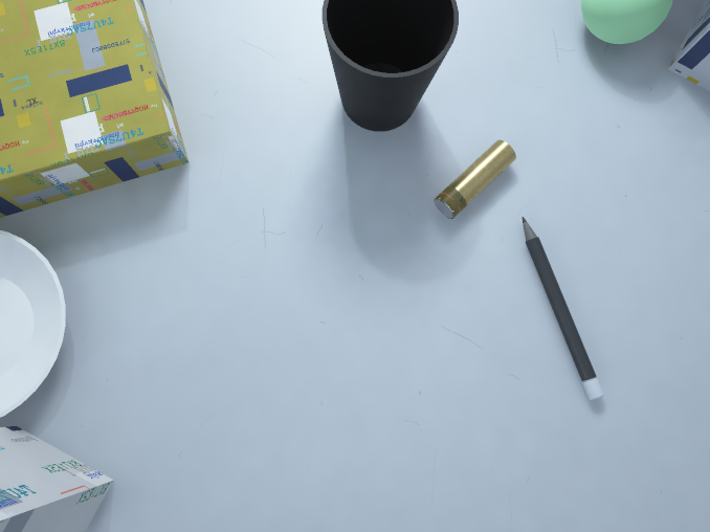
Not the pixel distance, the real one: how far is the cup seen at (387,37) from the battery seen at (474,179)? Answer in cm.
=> 12.9cm
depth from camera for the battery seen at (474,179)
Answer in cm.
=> 45.7cm
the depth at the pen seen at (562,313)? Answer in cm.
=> 44.7cm
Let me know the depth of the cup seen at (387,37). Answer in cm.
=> 46.6cm
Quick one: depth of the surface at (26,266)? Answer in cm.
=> 43.9cm
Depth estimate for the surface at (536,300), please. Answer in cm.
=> 46.0cm
